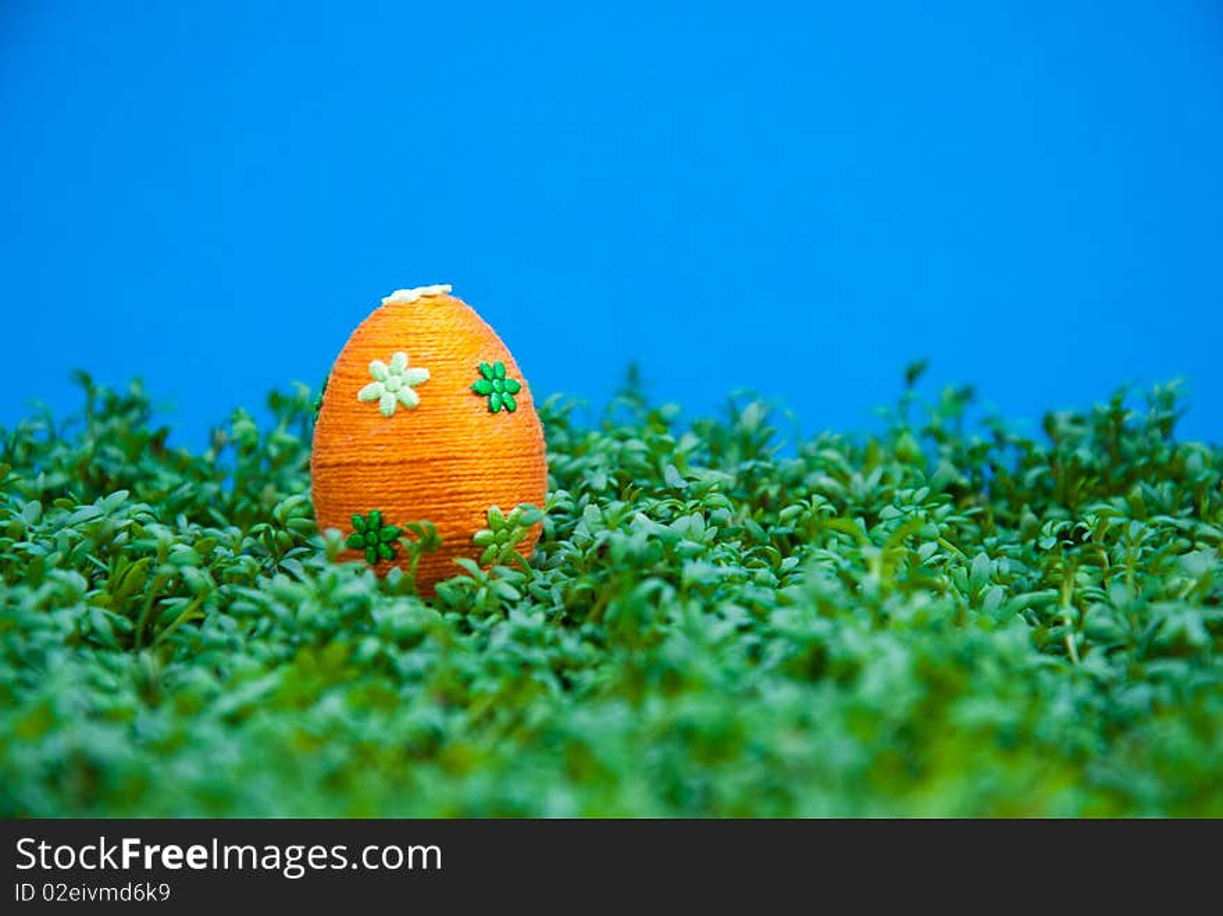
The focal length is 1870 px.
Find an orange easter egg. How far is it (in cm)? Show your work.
Location: (424, 434)
Endpoints: (421, 592), (438, 287)
Span in the image = √((438 − 421)² + (592 − 287)²) = 305 px
Physical span ≈ 6.0 cm
Distance = focal length × physical span / span in the image = 1870 × 6.0 / 305 = 36.8 cm
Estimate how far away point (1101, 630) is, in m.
0.334
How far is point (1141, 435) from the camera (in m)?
0.470
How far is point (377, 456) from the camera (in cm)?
36.4
